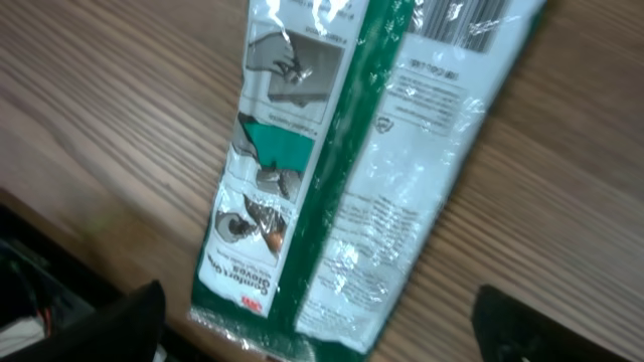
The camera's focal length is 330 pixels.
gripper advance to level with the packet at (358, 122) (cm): 9.5
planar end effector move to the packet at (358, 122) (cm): 2.0 to the right, 2.8 up
